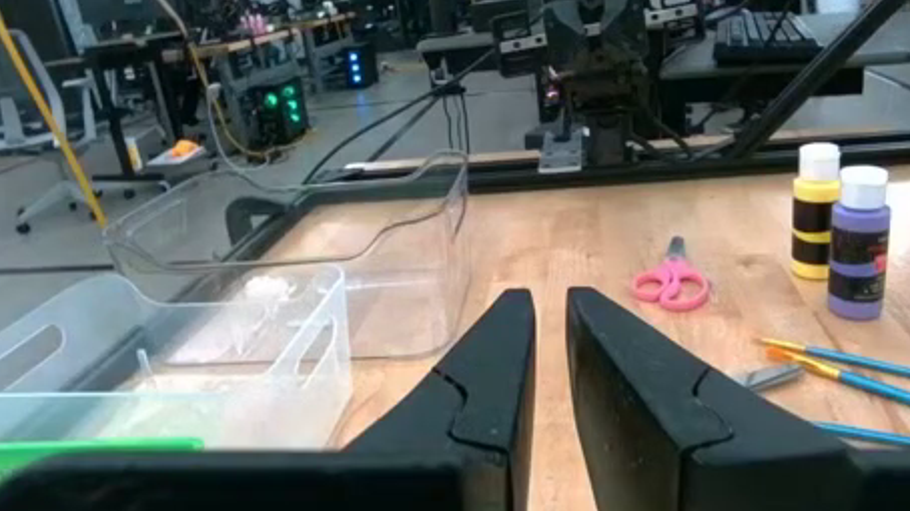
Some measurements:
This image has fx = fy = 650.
Q: Suppose the image is cut down the middle and the two halves trade places. Would the yellow paint bottle at (818, 187) then sit in the left-hand half?
A: yes
Q: Does a leftward nudge carry the yellow paint bottle at (818, 187) away from the centre or toward the centre of the image?
A: toward the centre
Q: In a right-to-left scan of the image, is the white cap at (862, 177) met before or after the midpoint?
A: before
